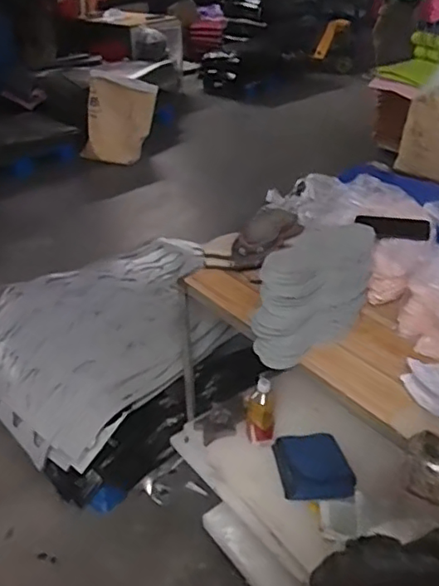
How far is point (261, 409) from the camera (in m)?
1.380
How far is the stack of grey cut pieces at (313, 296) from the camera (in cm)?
110.3
